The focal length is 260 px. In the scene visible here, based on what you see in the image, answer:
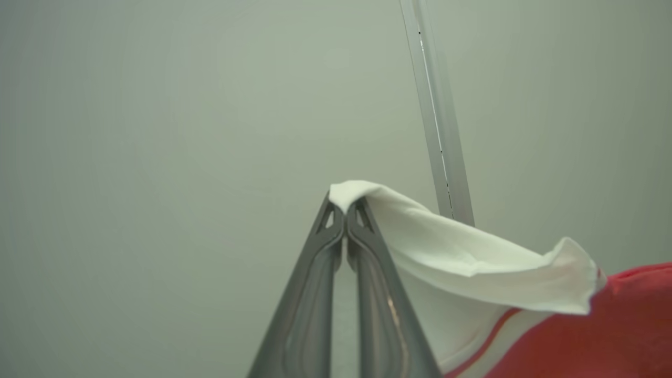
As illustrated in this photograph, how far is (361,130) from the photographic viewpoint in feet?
1.637

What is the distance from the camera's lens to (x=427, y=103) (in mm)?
525

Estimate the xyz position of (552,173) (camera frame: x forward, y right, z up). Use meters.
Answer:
(0.574, 0.498, 0.018)

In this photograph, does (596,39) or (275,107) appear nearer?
(275,107)

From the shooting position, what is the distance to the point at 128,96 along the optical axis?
0.410 m

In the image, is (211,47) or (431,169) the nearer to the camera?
(211,47)

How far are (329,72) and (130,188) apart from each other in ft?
1.307

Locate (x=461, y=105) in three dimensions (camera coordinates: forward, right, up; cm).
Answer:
(53.0, 26.4, 15.7)

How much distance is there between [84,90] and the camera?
0.395 meters

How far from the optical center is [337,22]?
1.601ft

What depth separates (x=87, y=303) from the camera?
0.395 m

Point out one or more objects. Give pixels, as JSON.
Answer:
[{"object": "red-and-white garment", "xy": [472, 252]}]

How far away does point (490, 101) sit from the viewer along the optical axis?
1.773 feet

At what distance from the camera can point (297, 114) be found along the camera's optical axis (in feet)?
1.556

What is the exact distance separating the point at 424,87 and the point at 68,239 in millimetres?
687

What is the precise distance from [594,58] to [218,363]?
1.051 meters

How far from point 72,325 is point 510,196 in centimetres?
85.0
